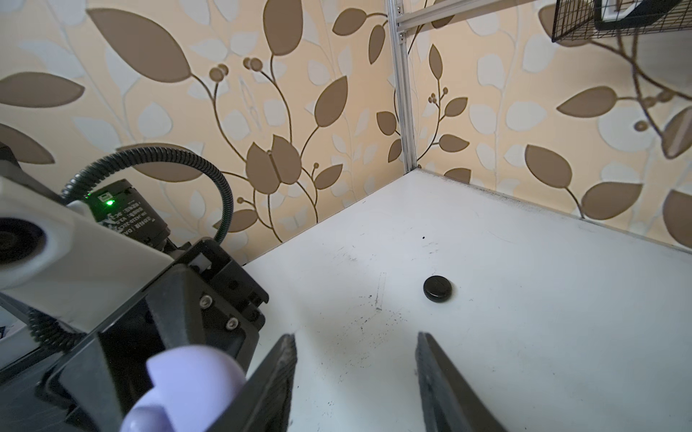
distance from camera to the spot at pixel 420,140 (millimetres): 852
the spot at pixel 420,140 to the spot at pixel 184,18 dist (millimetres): 692
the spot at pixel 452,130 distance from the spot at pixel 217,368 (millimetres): 778
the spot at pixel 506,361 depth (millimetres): 331
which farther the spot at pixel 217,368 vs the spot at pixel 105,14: spot at pixel 105,14
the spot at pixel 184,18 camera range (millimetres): 484
